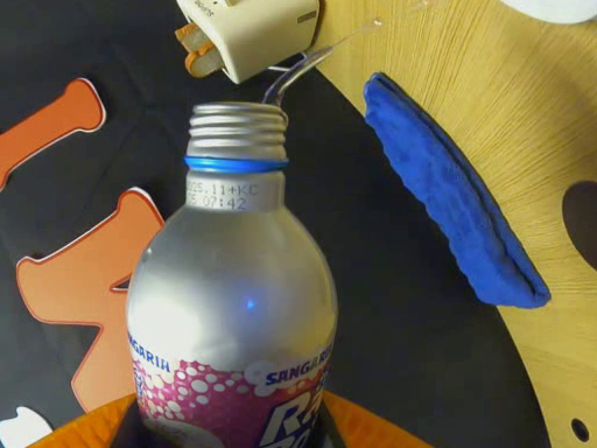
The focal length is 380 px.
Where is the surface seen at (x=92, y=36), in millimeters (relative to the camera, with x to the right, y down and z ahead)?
(-326, -374, 489)

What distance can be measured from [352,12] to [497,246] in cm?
35.4

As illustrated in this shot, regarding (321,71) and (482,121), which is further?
(321,71)

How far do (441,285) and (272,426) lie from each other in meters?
0.504

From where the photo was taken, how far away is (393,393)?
49.8 centimetres

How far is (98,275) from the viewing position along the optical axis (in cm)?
52.0

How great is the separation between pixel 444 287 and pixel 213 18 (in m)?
0.530

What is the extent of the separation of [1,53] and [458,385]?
3.331ft

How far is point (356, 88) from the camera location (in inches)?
21.99

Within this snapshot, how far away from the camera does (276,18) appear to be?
1.359 feet

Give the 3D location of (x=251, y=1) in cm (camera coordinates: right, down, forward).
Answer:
(-4.1, -31.6, 38.8)

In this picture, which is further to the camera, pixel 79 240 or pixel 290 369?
pixel 79 240

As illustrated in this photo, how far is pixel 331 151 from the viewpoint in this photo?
589 mm

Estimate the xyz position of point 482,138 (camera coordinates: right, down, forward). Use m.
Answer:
(0.195, -0.101, 0.347)

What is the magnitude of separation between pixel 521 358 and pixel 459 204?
0.355 meters

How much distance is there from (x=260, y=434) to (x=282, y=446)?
1.4 centimetres

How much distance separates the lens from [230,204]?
0.092 metres

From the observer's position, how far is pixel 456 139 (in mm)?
397

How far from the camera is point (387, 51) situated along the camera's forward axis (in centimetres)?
39.9

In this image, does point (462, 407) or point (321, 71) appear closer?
point (462, 407)

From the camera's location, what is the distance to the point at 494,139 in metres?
0.326

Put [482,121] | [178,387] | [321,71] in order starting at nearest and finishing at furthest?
[178,387] < [482,121] < [321,71]

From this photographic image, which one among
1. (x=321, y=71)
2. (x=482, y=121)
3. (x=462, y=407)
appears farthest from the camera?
(x=321, y=71)
